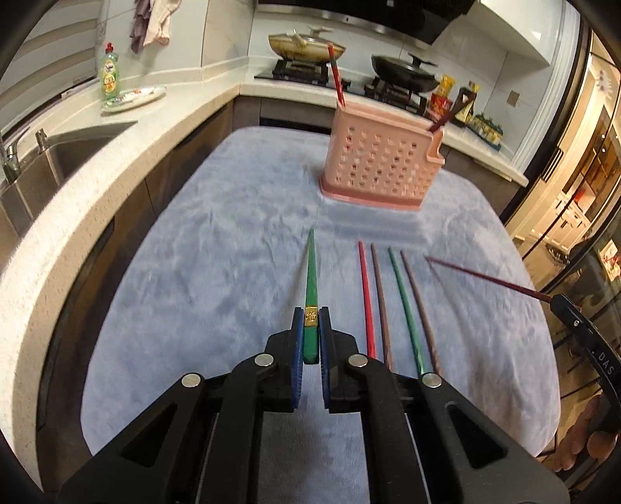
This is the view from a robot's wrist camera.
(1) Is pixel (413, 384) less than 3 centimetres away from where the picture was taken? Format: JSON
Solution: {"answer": false}
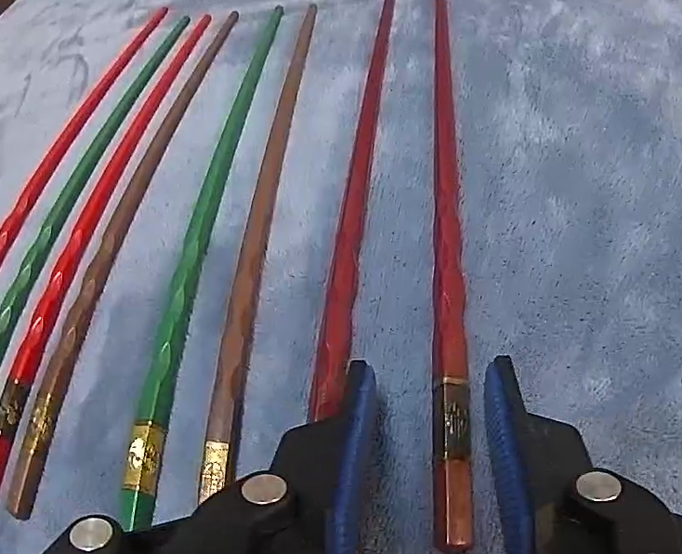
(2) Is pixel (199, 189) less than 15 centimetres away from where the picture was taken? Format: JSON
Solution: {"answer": false}
